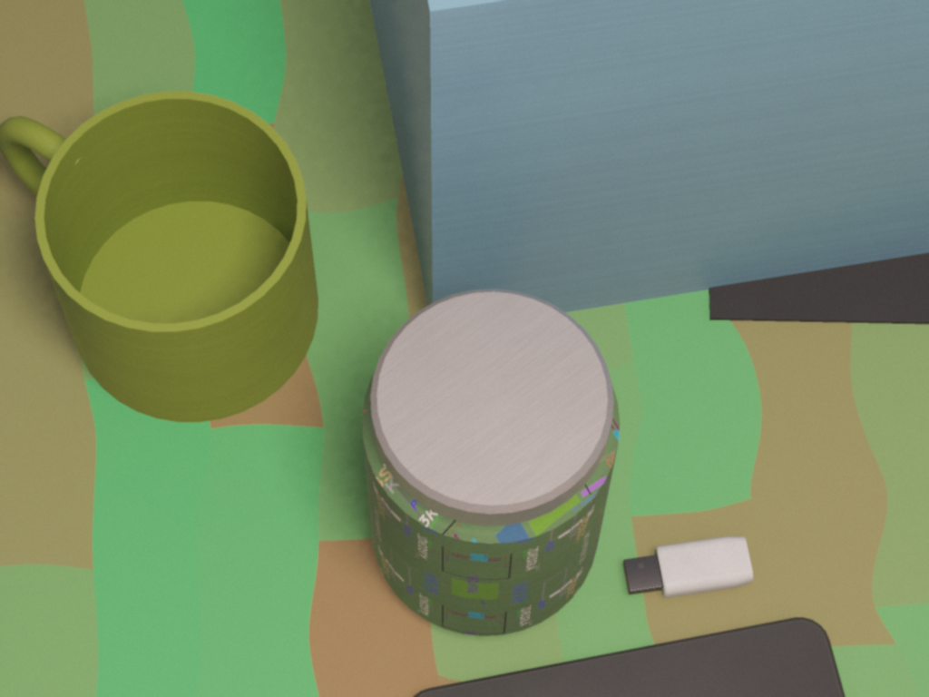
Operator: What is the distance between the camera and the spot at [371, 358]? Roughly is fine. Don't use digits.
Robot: eight hundred ten millimetres
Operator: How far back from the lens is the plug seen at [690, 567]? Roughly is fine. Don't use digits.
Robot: seven hundred sixty-eight millimetres
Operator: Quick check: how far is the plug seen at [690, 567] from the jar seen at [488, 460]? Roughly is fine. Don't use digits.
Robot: one hundred thirty-seven millimetres
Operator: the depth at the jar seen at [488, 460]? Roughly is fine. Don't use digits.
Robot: six hundred sixty millimetres
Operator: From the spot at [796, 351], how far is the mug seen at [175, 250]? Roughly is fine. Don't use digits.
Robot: two hundred thirty-four millimetres
